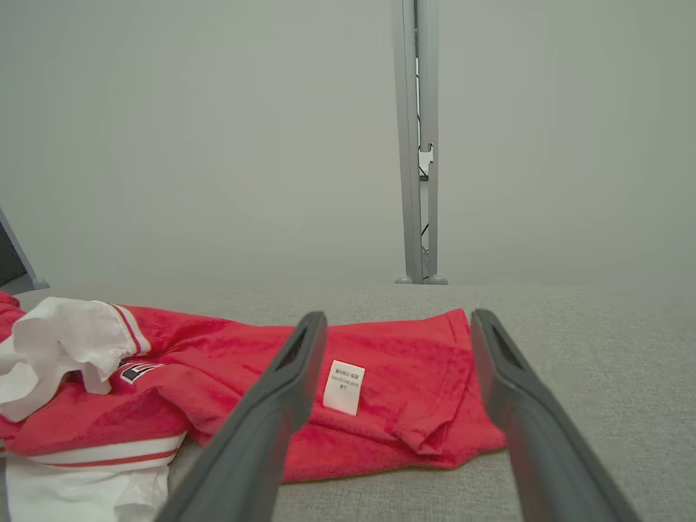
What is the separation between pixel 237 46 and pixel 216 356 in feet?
1.870

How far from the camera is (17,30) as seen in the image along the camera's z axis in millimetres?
736

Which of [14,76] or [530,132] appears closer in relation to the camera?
[530,132]

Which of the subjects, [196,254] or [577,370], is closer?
[577,370]

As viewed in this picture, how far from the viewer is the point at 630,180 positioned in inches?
22.05

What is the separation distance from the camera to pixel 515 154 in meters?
0.602

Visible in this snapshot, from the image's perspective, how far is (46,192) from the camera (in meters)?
0.865

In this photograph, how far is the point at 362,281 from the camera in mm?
759

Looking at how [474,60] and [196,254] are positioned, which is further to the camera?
[196,254]

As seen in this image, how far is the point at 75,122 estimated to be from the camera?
2.569ft

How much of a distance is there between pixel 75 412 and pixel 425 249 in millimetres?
599

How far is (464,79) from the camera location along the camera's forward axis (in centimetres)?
58.5

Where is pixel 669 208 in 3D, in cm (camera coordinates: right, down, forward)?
(55.8, -9.5, 55.5)

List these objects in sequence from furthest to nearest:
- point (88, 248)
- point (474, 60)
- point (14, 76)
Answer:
point (88, 248)
point (14, 76)
point (474, 60)

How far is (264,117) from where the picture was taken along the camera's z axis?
0.687m

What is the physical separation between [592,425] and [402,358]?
0.134m

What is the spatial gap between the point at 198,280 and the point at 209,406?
0.690 meters

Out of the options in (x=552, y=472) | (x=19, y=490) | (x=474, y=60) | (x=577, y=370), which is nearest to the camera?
(x=552, y=472)

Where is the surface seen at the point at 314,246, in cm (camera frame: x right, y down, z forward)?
(-6.7, -3.0, 76.0)

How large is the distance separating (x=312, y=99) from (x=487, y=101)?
11.78 inches

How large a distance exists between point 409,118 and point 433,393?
0.522m

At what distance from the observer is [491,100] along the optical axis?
58.4 centimetres

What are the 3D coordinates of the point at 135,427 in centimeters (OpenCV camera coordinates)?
(-12.2, 9.7, 21.4)
